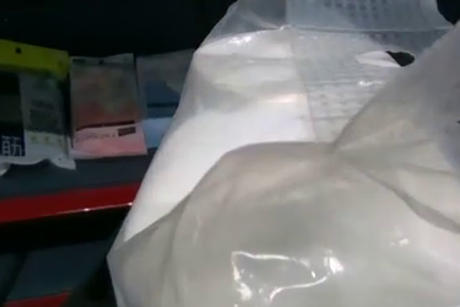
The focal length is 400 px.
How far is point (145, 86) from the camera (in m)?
0.683
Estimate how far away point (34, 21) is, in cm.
67.5
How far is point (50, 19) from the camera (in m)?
0.677
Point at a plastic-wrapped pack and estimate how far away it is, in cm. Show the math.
Position in the image: (104, 92)
Endpoints: (71, 108), (140, 104)
Size in pixels = sqrt((140 - 71)^2 + (108 - 104)^2) = 69 px
Physical size: about 11.2 cm
Depth = focal length * physical size / size in pixels = 400 * 11.2 / 69 = 64.9 cm
